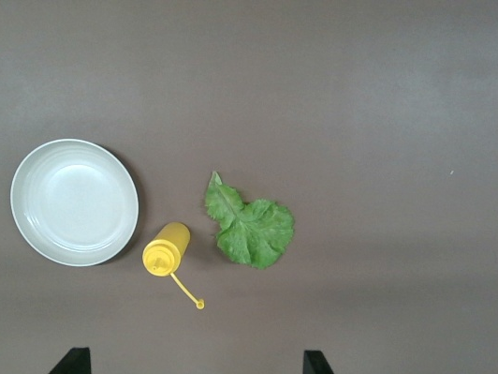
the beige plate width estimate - 19.7 cm
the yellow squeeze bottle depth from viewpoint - 44.2 cm
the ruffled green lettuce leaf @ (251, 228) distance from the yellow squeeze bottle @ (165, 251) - 17.6 cm
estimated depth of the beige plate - 57.4 cm
